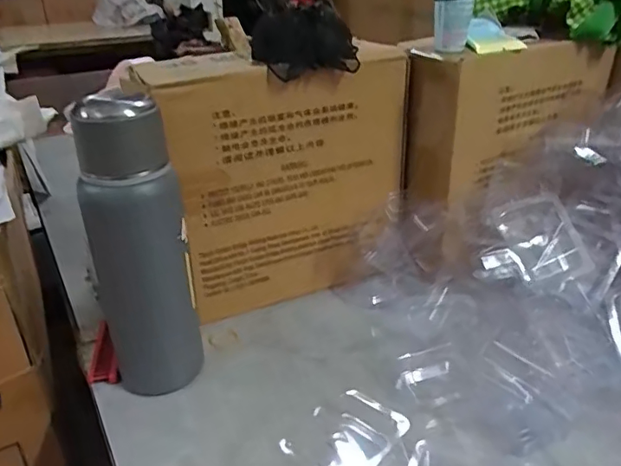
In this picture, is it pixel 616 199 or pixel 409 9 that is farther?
pixel 409 9

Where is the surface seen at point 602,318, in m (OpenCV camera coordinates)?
(0.280, 0.082, 0.520)

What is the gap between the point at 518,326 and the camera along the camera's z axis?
1.750 ft

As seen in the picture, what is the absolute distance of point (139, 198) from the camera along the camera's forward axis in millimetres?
434

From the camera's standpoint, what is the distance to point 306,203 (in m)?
0.609

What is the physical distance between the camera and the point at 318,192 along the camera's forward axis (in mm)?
610

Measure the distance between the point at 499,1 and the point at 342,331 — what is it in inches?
17.18

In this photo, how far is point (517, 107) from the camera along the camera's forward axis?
62.1 centimetres

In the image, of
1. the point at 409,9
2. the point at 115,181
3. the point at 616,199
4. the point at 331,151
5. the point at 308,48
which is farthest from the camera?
the point at 409,9

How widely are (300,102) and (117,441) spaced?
36.2cm

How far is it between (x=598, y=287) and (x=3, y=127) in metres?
0.754

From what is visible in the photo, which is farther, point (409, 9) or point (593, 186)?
point (409, 9)

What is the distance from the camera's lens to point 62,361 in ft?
3.647

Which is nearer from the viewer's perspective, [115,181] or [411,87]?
[115,181]

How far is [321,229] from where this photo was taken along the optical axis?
2.084 ft

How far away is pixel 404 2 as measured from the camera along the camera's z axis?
1285 millimetres

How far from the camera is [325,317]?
2.054 ft

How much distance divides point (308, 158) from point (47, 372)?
0.367 meters

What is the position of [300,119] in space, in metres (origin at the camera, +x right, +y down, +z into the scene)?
(-0.011, -0.117, 0.561)

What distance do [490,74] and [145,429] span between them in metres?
0.493

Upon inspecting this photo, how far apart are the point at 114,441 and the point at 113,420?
0.024 m

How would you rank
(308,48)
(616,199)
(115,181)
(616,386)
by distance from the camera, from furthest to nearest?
(616,199)
(308,48)
(616,386)
(115,181)

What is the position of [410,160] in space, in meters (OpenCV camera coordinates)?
(0.116, -0.084, 0.627)
